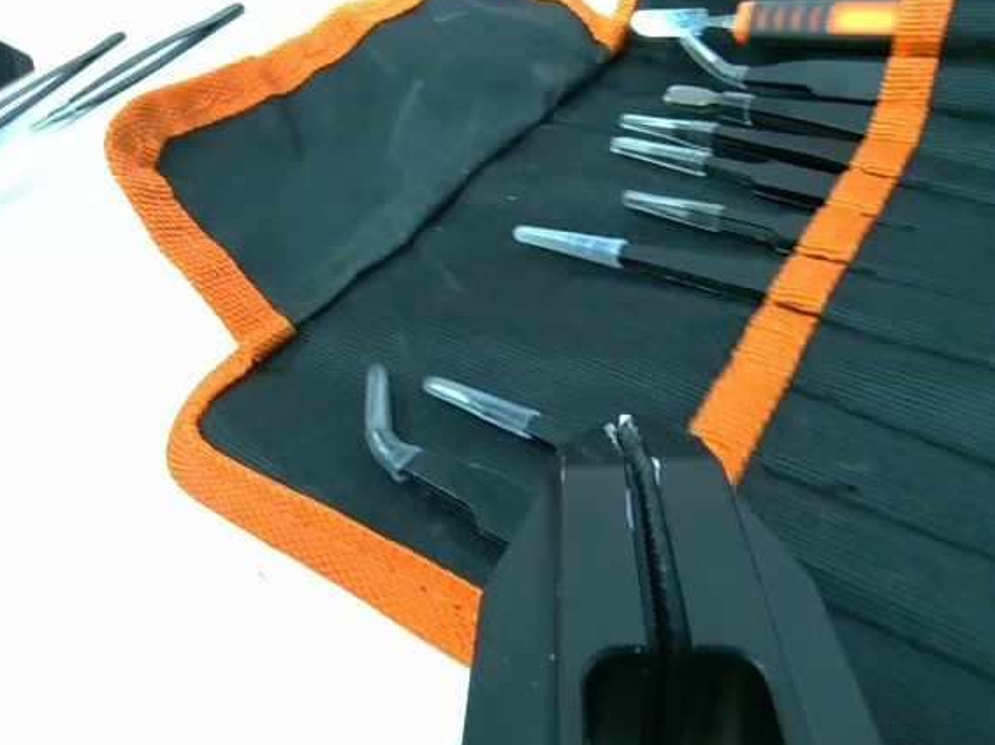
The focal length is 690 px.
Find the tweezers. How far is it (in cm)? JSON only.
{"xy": [160, 53], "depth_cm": 26.9}
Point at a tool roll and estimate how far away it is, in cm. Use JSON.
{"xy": [899, 401], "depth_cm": 10.5}
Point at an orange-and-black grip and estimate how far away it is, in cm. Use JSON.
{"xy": [809, 21], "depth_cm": 16.6}
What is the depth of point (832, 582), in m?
0.089
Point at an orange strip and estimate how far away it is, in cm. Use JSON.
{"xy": [739, 408], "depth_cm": 10.9}
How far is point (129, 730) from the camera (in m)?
0.093
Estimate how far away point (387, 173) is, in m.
0.162
